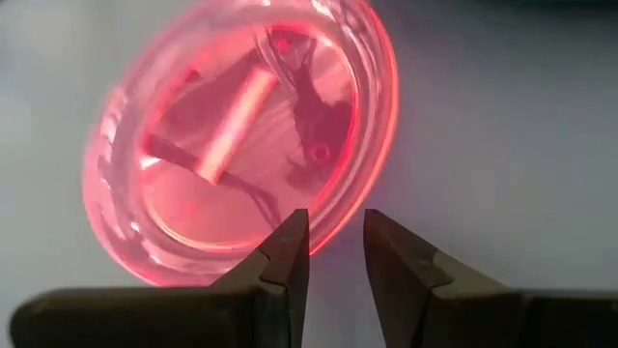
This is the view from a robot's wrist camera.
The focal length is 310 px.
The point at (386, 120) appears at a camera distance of 13 cm.
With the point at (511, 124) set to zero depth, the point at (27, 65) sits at 20 cm.
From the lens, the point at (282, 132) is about 15 cm away.
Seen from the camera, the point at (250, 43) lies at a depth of 16 cm.
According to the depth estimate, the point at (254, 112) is 15 cm from the camera.
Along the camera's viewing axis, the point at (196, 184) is 16 cm out.
